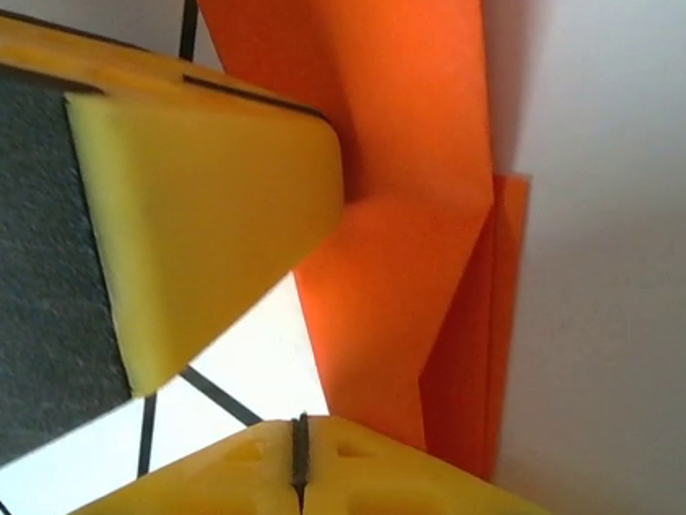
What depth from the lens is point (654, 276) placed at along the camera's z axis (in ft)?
0.247

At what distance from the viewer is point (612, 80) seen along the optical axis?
73mm

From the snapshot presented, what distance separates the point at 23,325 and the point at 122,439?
0.094 meters

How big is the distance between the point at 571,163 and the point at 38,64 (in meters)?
0.062

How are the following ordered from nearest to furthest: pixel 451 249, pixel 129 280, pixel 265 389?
pixel 129 280, pixel 451 249, pixel 265 389

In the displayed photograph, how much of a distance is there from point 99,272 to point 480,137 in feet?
0.158

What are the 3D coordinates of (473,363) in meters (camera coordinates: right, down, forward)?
(0.017, 0.014, 0.089)

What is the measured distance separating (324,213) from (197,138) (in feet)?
0.082

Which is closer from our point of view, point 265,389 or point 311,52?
point 311,52

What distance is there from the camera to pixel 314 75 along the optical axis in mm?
92

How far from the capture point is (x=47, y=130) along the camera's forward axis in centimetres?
5.9

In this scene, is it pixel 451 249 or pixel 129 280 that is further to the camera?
pixel 451 249

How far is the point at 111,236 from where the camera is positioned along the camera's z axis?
0.211 feet

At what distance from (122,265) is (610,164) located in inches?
2.18

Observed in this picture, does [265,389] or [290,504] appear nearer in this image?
[290,504]

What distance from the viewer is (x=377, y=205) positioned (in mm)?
92

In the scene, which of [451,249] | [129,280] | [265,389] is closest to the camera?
[129,280]

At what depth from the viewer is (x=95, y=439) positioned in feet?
0.522

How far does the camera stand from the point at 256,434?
0.085 meters

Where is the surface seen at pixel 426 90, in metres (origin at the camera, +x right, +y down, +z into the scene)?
(0.011, -0.022, 0.083)

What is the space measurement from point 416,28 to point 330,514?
58 millimetres

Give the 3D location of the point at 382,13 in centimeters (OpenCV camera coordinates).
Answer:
(0.5, -3.2, 8.2)

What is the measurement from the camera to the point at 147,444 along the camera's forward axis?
14.5 centimetres
